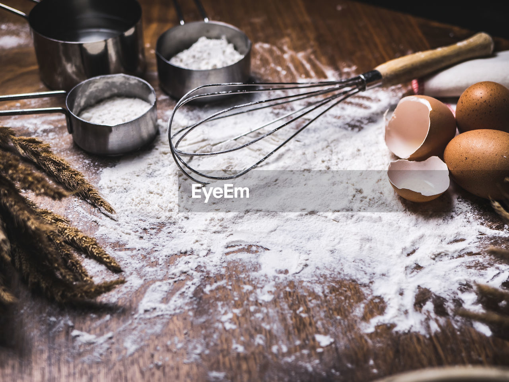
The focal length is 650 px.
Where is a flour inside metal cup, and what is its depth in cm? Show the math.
Pixel: (115, 111)
Edges: (78, 116), (150, 105)
Span in the image = √((150 - 78)² + (116 - 105)²) = 73 px
Real span ≈ 5.3 cm
Depth = focal length × real span / span in the image = 650 × 5.3 / 73 = 47.2 cm
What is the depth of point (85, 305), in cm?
38.8
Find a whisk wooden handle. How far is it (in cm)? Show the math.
Pixel: (434, 59)
Edges: (381, 76), (492, 41)
Span in the image = √((492 - 381)² + (76 - 41)²) = 116 px
Real span ≈ 9.2 cm
Depth = focal length × real span / span in the image = 650 × 9.2 / 116 = 51.6 cm
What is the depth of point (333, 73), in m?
0.55
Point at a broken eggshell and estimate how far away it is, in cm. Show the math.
Pixel: (419, 128)
Edges: (385, 143), (452, 113)
Span in the image = √((452 - 385)² + (143 - 113)²) = 73 px
Real span ≈ 5.2 cm
Depth = focal length × real span / span in the image = 650 × 5.2 / 73 = 46.3 cm
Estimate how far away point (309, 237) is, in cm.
42.4
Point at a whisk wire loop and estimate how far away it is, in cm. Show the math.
Pixel: (241, 89)
Edges: (171, 148), (363, 78)
Span in the image = √((363 - 171)² + (148 - 78)²) = 204 px
Real span ≈ 15.4 cm
Depth = focal length × real span / span in the image = 650 × 15.4 / 204 = 49.1 cm
